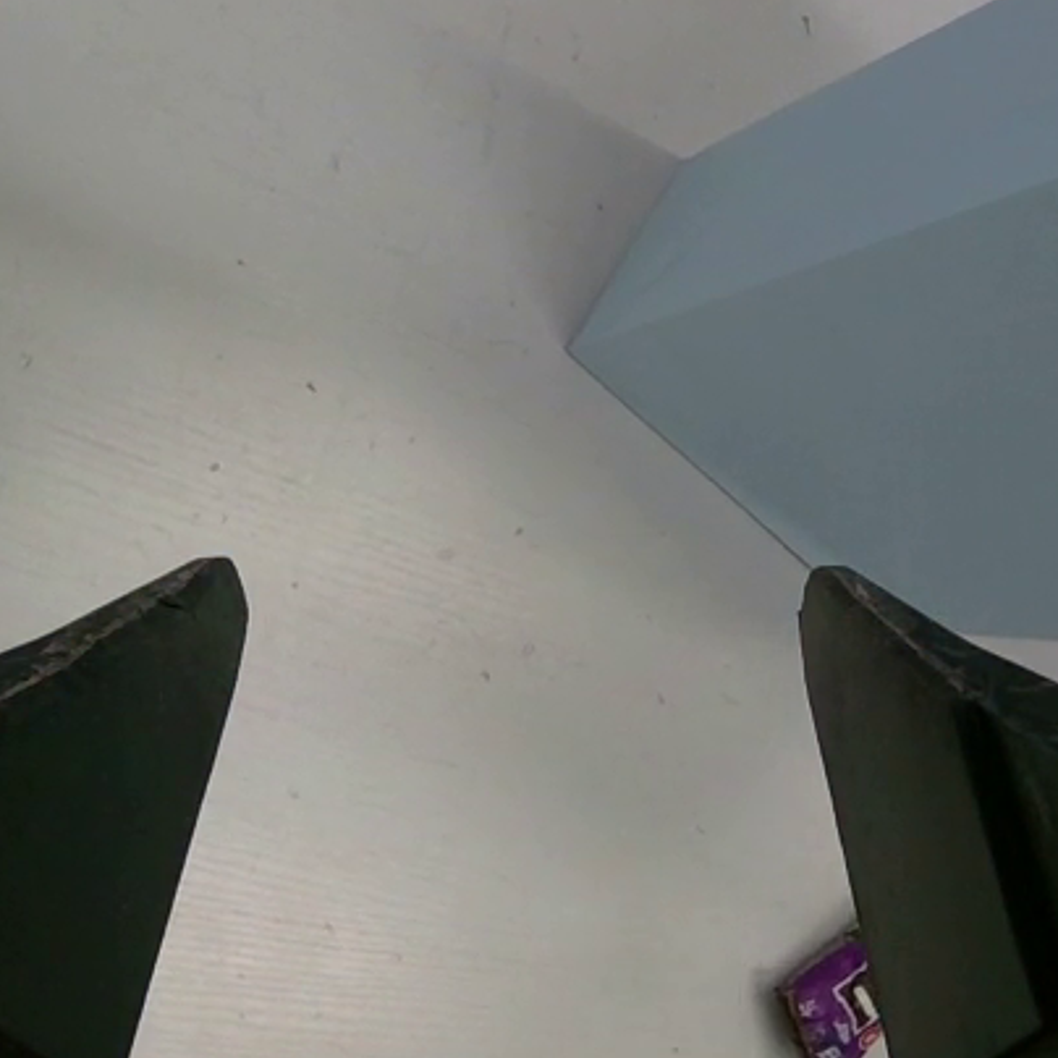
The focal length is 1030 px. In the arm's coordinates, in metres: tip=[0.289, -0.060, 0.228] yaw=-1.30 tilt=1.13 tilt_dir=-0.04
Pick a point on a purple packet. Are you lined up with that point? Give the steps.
Purple packet: at (826, 996)
Going straight down, the gripper lands at: (173, 605)
Offset right in the image ≈ 0.267 m
Offset up in the image ≈ -0.159 m
Image right, in the arm's axes = (cos(yaw), sin(yaw)) = (cos(-1.30), sin(-1.30)) = (0.267, -0.964)
Image up, in the arm's axes = (-sin(yaw), cos(yaw)) = (0.964, 0.267)
Move = offset right · image right + offset up · image up = 0.267 · (0.267, -0.964) + (-0.159) · (0.964, 0.267) = (-0.082, -0.300) m
New position = tip + move = (0.289, -0.060) + (-0.082, -0.300) = (0.207, -0.360) m
Distance to move = √((-0.082)² + (-0.300)²) = 0.311 m
Lined up (within 0.02 m)? 0.311 ≥ 0.02, so no
